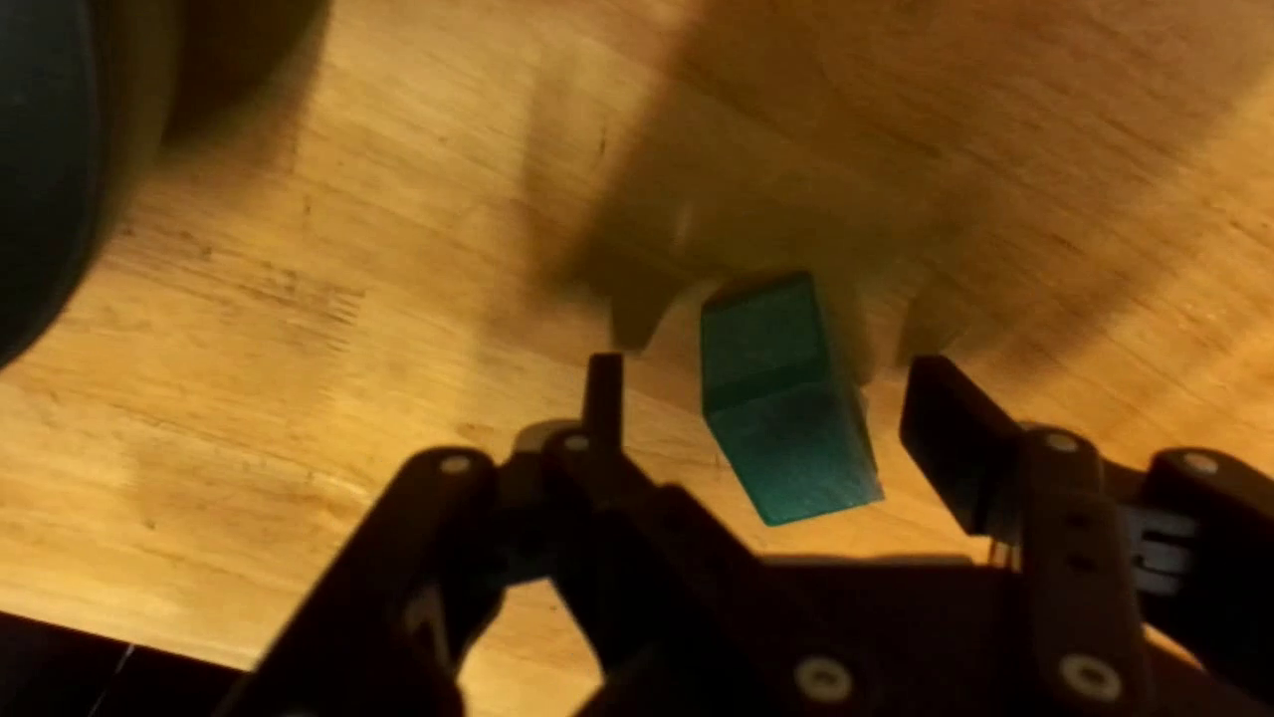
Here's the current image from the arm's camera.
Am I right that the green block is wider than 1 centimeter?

Yep.

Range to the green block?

14.1 centimeters.

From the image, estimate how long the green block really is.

5.0 centimeters.

